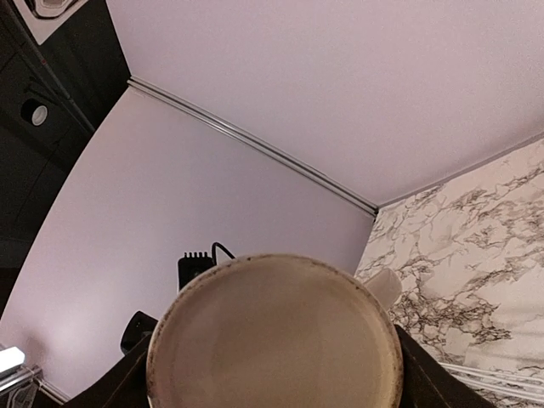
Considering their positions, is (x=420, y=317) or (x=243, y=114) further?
(x=243, y=114)

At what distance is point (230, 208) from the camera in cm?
86.4

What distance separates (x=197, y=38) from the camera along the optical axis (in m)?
0.59

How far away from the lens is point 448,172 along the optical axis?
57.9 cm

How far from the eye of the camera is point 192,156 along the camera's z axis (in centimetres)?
87.8

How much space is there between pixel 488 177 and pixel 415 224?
0.736 ft

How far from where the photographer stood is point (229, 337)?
0.255 ft

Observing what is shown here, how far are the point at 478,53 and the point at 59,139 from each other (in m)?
3.28

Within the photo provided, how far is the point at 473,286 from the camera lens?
0.37 m

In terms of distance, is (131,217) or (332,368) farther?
(131,217)

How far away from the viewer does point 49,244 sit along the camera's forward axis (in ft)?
2.39

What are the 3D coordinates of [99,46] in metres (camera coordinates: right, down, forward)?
(-1.550, -1.450, 2.162)

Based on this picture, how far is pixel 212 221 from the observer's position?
0.84m

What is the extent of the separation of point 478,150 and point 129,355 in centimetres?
63.6

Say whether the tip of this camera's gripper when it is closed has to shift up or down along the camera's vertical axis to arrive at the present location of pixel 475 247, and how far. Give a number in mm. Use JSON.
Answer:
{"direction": "down", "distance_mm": 25}

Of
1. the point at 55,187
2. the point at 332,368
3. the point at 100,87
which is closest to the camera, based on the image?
the point at 332,368

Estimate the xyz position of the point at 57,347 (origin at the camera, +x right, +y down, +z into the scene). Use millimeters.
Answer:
(-634, 442, 660)

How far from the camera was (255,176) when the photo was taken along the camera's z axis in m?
0.90

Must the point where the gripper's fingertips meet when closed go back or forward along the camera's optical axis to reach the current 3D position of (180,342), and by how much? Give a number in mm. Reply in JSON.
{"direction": "back", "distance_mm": 19}

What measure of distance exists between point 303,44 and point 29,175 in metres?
3.04

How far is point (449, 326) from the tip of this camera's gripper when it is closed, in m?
0.43

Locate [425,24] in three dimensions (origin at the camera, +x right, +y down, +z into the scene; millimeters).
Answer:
(231, -257, 326)

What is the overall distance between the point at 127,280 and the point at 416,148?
0.83m

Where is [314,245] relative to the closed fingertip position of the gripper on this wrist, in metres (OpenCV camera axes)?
(0.148, 0.081, 0.793)

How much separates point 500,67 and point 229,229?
0.76 meters

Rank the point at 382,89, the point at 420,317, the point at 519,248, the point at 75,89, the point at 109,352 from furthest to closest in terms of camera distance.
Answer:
the point at 75,89, the point at 109,352, the point at 382,89, the point at 420,317, the point at 519,248
